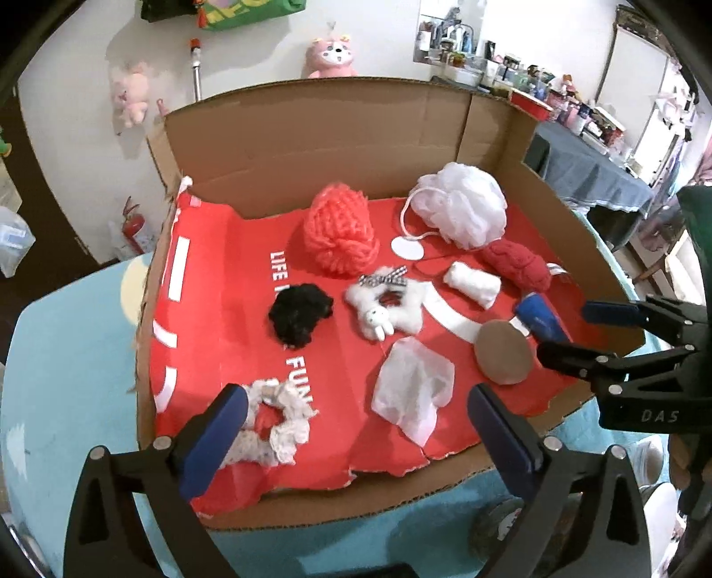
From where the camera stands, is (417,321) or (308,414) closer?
(308,414)

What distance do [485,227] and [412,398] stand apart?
0.16 metres

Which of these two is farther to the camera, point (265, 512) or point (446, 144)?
point (446, 144)

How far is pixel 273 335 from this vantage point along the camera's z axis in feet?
0.63

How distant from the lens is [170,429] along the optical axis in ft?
0.36

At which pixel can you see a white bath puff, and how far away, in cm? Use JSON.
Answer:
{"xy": [463, 209], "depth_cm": 21.6}

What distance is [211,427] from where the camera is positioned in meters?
0.07

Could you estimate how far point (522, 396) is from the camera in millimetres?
172

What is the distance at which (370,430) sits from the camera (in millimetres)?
159

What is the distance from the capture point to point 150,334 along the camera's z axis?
0.409ft

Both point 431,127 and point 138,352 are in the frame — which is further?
point 431,127

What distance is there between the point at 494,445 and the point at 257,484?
130 mm

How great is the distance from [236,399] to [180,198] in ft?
0.59

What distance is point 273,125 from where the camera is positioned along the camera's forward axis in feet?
0.59

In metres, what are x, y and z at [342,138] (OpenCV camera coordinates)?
(-0.013, -0.152, 0.210)

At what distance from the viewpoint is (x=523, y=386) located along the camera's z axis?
17.7 centimetres

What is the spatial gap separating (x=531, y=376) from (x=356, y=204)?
197 millimetres

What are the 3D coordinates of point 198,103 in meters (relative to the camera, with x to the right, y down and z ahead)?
(-0.123, -0.160, 0.140)

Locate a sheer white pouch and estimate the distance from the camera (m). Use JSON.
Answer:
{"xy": [412, 385], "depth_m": 0.161}

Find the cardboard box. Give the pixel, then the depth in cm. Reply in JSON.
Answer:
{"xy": [312, 129], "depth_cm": 19.5}
